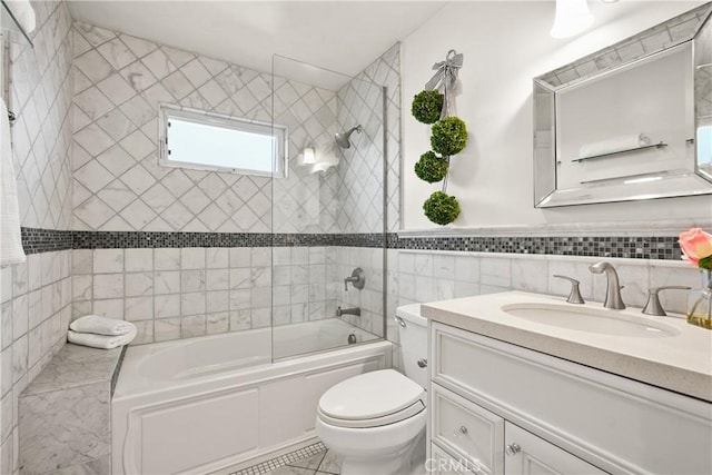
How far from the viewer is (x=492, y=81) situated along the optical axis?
1.65 m

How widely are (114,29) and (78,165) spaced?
37.4 inches

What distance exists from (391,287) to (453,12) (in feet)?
5.73

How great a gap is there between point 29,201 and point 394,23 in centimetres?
218

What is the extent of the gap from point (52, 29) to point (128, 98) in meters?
0.57

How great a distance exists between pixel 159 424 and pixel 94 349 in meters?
0.67

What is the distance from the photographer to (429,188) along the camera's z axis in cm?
204

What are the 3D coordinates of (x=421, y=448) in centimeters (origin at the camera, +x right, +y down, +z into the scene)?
(37, 119, 184)

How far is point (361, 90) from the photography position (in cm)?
242

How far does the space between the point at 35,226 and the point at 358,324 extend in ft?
5.93

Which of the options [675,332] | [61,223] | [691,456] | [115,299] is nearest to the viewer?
[691,456]

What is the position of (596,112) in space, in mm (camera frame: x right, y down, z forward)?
(911, -471, 1237)

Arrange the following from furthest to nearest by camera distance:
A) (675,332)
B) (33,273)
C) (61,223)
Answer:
1. (61,223)
2. (33,273)
3. (675,332)

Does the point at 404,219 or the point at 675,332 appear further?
the point at 404,219

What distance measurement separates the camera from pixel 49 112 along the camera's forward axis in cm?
164

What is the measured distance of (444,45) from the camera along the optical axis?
6.44 ft

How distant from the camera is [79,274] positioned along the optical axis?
2.11m

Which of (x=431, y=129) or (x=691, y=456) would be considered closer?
(x=691, y=456)

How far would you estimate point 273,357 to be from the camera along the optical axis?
1.94 m

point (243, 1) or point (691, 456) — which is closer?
point (691, 456)

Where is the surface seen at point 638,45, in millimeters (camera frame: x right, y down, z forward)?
(966, -660, 1121)

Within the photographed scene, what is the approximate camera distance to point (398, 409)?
1.47 meters

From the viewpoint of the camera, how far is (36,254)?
1.46 meters
